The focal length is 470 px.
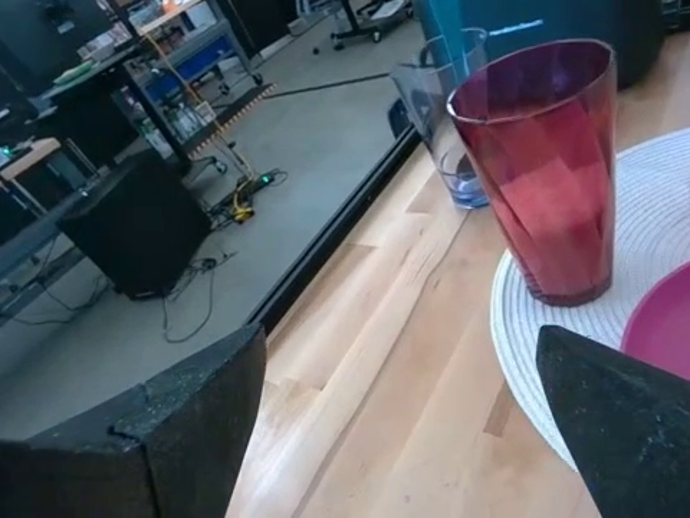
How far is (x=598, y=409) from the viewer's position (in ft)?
0.267

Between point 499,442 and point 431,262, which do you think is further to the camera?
point 431,262

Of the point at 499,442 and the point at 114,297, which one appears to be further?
the point at 114,297

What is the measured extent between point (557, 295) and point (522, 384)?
70mm

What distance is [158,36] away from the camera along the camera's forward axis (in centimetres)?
392.4

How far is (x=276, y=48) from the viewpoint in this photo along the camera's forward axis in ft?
17.523

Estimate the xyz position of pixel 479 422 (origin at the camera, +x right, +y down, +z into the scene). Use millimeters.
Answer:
(86, 105, 294)

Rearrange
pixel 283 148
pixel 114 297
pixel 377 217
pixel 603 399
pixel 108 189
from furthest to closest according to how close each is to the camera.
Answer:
pixel 283 148
pixel 114 297
pixel 108 189
pixel 377 217
pixel 603 399

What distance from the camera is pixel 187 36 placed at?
4161 mm

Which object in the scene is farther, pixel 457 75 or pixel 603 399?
pixel 457 75

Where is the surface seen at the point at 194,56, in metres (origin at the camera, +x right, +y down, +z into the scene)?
(-1.388, -1.869, 4.359)

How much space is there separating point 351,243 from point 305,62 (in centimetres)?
471.0

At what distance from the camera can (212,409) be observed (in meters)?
0.077

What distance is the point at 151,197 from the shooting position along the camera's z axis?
244.5 cm

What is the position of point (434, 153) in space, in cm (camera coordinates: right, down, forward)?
(8.5, -10.0, 43.9)

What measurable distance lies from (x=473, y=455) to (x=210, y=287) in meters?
2.165

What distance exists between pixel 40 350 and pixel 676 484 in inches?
123.39

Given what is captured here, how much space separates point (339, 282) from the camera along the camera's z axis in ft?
1.535

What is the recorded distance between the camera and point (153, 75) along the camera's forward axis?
11.130 feet

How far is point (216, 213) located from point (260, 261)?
2.600 ft

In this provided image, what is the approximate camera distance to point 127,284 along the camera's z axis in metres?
2.462

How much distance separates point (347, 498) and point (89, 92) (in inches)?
130.80

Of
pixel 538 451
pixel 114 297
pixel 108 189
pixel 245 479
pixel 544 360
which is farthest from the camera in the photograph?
pixel 114 297
